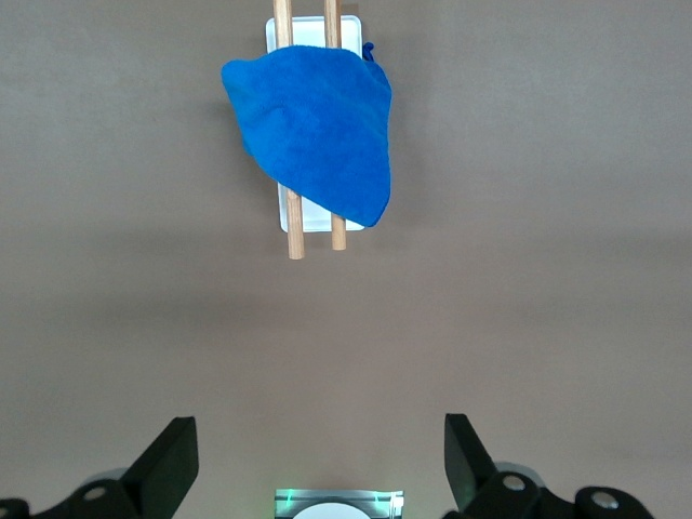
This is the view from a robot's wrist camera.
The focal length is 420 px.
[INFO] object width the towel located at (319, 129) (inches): 5.5
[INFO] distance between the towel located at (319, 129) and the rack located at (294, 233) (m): 0.098
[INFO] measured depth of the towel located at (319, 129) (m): 0.362
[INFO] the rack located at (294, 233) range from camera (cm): 39.8
